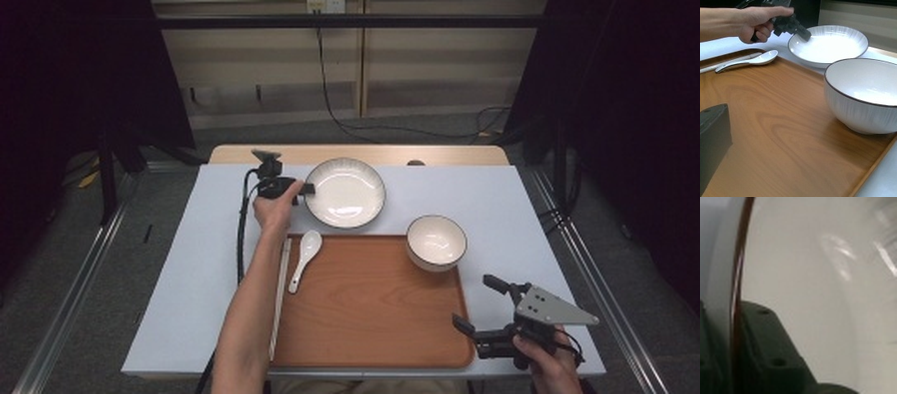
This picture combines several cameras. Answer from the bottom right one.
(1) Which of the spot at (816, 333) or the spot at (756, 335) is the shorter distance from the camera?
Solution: The spot at (756, 335).
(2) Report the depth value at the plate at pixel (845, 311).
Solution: Around 20.7 cm.
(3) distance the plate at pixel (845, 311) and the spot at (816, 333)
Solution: Around 2.4 cm.
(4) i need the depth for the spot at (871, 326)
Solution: Around 21.4 cm.
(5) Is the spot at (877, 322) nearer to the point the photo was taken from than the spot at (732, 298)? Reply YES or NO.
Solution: NO.
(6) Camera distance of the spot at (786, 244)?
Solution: Around 18.4 cm.
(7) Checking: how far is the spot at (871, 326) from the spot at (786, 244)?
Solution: Around 6.3 cm.
